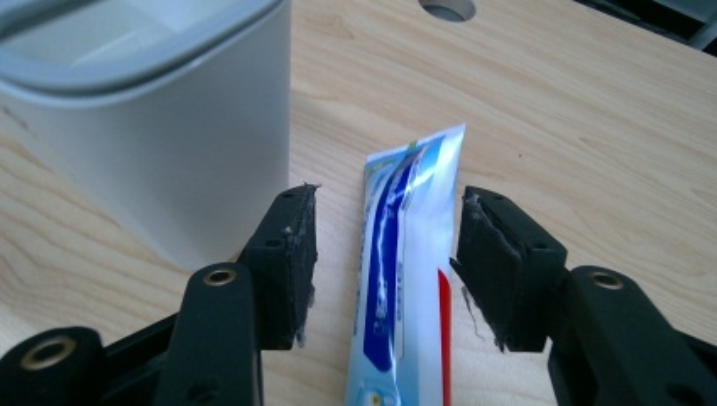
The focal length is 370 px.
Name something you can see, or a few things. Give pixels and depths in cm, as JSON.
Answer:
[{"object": "toothpaste tube", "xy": [406, 271], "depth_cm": 14.5}]

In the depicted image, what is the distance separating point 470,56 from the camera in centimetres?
27.2

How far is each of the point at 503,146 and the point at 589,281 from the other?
17.7cm

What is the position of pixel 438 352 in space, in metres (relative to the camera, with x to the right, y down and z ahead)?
(0.031, 0.055, 0.137)

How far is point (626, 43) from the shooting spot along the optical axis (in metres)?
0.311

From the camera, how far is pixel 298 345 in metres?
0.157

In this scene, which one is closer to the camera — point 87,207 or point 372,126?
point 87,207

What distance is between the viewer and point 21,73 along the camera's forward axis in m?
0.067

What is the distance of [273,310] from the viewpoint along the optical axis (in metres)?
0.079

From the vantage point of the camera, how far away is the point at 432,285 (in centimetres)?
15.0

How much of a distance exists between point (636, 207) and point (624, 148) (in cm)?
4.8

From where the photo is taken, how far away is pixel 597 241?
20.6 centimetres

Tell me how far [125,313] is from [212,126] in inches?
4.17

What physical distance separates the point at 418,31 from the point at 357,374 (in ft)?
0.816

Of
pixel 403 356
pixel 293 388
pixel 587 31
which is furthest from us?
pixel 587 31

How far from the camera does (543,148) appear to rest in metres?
0.236

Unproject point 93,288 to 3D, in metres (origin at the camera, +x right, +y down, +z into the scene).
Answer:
(-0.114, 0.037, 0.158)

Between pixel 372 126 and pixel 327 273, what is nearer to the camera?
pixel 327 273
